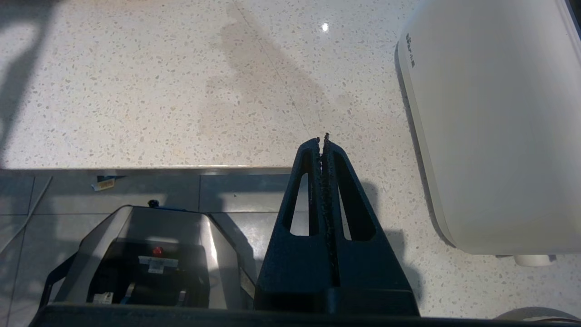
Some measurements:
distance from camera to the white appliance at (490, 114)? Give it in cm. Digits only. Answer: 19.4
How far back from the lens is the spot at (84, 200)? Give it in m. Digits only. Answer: 1.056
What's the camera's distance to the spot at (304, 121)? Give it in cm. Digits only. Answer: 29.7
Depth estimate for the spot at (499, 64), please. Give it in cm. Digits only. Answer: 18.5
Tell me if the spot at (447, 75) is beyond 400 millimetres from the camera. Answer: no
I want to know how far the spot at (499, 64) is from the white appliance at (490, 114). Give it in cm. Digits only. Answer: 3.1
